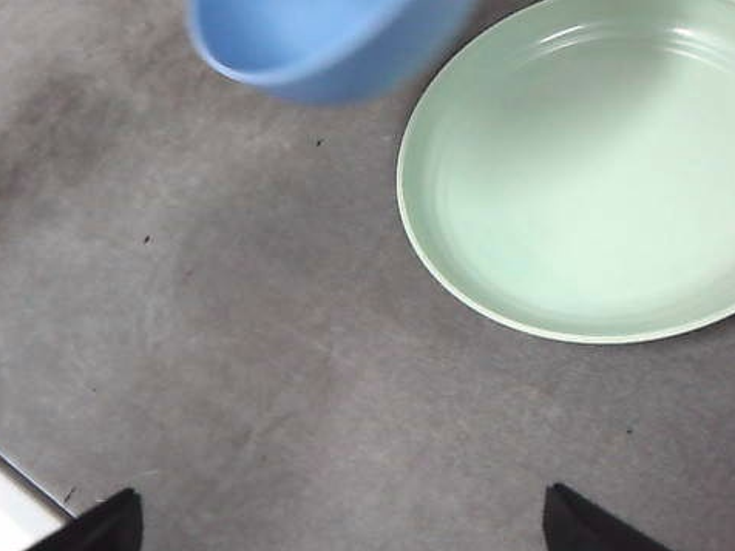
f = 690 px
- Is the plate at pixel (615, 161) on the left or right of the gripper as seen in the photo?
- Right
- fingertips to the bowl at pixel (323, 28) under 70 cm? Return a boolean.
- True
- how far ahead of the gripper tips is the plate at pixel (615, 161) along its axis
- Roughly 25.7 cm
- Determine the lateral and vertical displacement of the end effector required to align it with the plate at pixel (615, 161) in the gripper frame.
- Right by 13.7 cm, up by 3.0 cm
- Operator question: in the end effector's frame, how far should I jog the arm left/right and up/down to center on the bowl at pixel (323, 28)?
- Left by 1.0 cm, up by 9.3 cm
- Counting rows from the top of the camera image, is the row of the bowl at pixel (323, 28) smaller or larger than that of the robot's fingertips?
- Smaller
